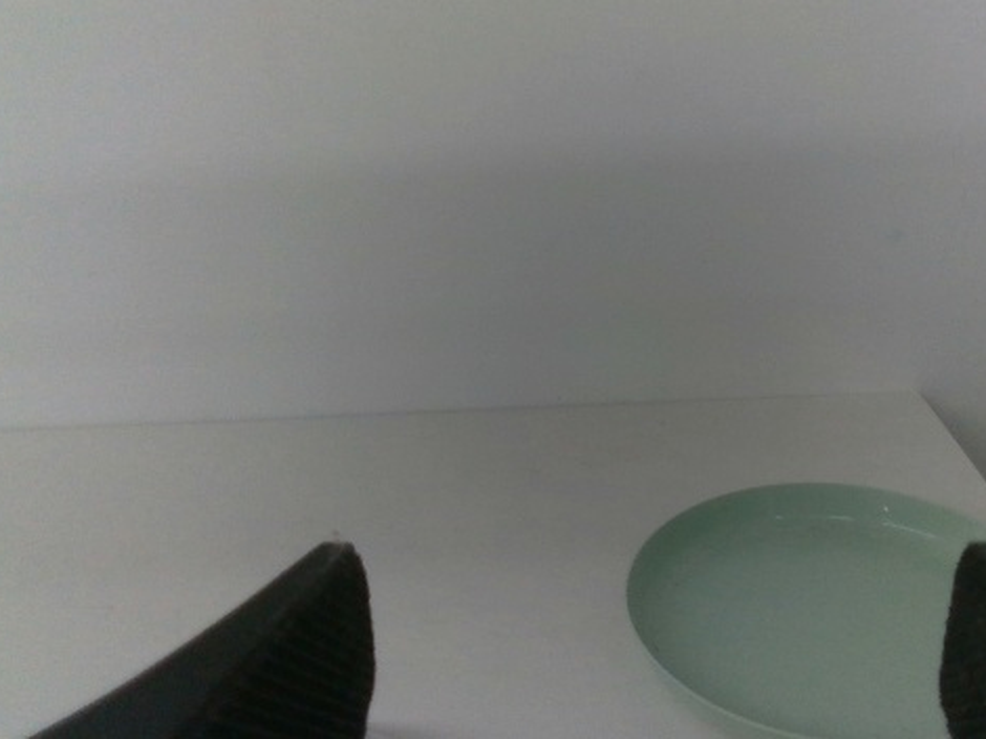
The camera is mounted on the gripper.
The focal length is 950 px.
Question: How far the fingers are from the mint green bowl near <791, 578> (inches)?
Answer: 14.1

